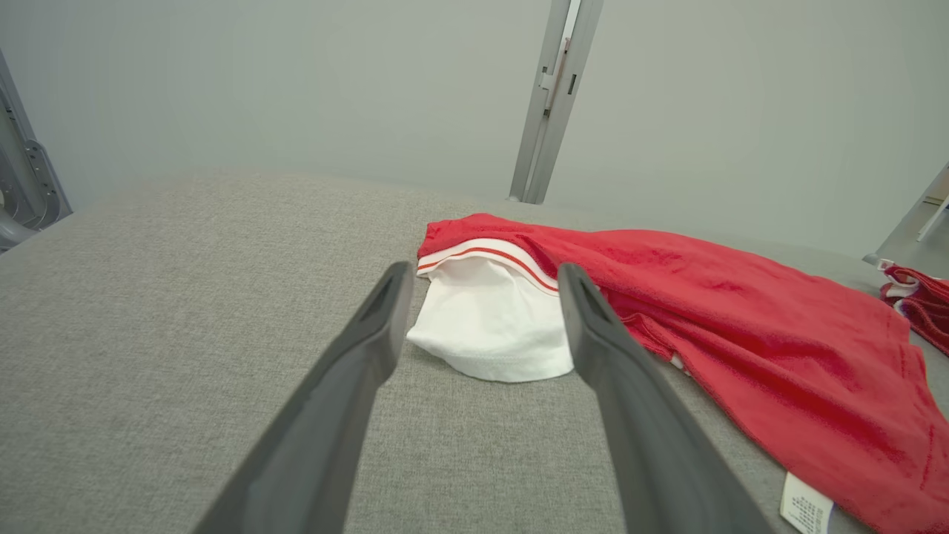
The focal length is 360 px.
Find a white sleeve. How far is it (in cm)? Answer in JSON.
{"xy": [488, 325], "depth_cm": 22.8}
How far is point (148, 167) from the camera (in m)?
0.73
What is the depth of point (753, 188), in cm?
78.9
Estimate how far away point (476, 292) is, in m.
0.26
